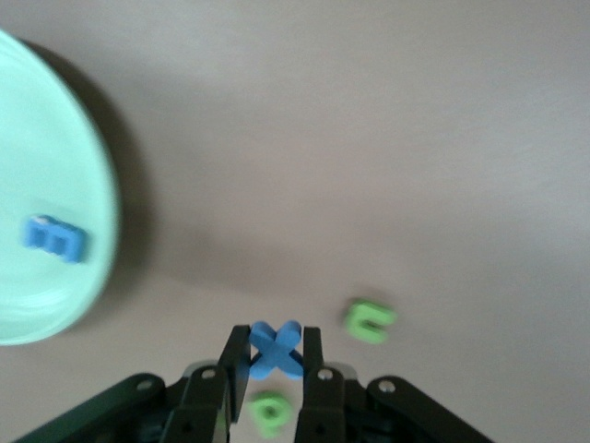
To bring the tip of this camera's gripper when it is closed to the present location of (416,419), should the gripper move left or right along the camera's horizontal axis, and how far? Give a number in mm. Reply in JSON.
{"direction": "right", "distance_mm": 42}

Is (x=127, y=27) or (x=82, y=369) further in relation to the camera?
(x=82, y=369)

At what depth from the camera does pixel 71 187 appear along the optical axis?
0.218m

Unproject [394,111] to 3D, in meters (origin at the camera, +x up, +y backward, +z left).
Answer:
(0.063, -0.196, -0.053)

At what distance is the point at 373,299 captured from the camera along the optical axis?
0.225m

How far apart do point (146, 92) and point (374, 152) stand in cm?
13.7

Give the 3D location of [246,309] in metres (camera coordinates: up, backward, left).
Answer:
(-0.055, -0.236, 0.034)

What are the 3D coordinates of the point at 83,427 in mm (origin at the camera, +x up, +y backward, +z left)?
(-52, -91, 55)

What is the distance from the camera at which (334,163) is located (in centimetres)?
20.7

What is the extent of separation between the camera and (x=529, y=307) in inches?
8.49

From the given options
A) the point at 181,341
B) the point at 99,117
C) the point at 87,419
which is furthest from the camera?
the point at 181,341

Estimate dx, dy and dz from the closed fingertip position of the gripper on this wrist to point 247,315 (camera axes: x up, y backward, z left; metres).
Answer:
(0.003, -0.072, 0.023)

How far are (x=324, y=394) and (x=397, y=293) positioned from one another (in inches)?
5.06

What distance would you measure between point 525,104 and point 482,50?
0.037m

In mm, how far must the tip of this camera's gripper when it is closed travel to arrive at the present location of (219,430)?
73

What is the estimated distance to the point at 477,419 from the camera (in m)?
0.239

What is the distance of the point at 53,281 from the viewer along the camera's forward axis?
23.3cm

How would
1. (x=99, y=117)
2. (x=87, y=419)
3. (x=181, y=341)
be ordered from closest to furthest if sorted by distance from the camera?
(x=87, y=419)
(x=99, y=117)
(x=181, y=341)

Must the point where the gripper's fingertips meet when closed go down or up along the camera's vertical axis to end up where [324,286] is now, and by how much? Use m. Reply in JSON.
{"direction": "up", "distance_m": 0.024}

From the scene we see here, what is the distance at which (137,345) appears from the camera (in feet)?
0.824

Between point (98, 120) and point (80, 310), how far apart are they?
117mm

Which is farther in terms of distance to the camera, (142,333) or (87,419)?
(142,333)

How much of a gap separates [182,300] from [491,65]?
229mm

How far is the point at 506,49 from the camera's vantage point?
0.183 metres

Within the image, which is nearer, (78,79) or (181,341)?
(78,79)

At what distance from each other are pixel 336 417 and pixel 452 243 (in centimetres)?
15.1

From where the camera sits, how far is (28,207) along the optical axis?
8.89 inches
